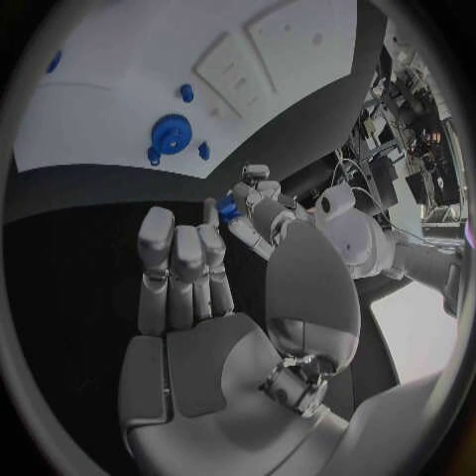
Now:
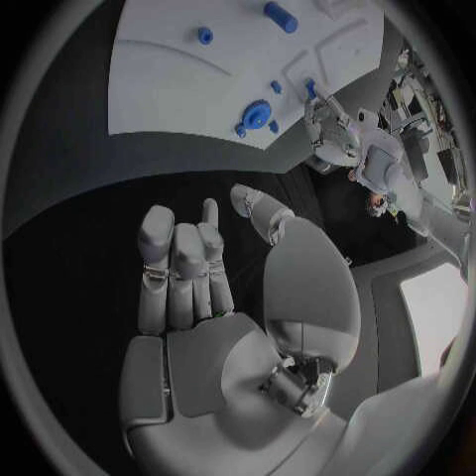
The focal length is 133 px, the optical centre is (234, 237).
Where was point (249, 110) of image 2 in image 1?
[157, 129]
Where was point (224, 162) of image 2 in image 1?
[154, 192]
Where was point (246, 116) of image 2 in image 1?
[154, 137]
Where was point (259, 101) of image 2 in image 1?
[170, 116]
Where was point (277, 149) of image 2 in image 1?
[223, 178]
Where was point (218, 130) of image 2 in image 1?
[127, 157]
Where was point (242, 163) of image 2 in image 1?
[180, 193]
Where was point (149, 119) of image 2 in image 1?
out of view
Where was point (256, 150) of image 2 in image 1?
[193, 179]
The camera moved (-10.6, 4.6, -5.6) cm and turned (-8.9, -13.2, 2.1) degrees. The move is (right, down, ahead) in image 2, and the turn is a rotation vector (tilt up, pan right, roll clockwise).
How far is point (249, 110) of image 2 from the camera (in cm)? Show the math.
Same point in image 1: (157, 129)
Lens distortion: too large to triangulate
Depth: about 19.8 cm
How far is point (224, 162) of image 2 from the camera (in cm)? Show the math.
Same point in image 1: (154, 192)
Lens distortion: too large to triangulate
Depth: about 37.3 cm
